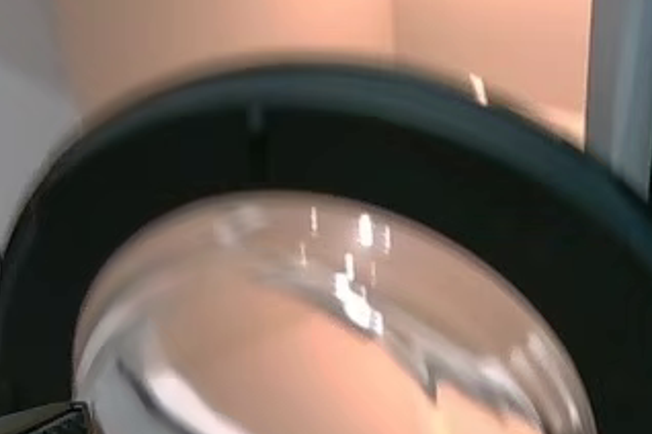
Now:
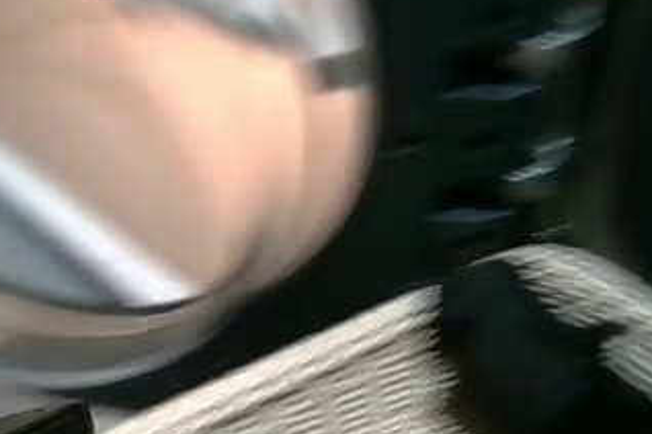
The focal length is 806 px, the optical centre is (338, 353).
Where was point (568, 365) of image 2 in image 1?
out of view
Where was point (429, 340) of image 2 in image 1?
out of view
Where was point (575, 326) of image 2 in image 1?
out of view
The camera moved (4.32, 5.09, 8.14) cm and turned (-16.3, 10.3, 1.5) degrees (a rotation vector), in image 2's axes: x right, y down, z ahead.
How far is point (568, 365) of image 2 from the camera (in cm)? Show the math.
Same point in image 1: out of view, so can't triangulate
Estimated depth ≈ 33.1 cm
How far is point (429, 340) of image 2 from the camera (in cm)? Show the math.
Same point in image 1: out of view, so can't triangulate
Estimated depth ≈ 35.0 cm
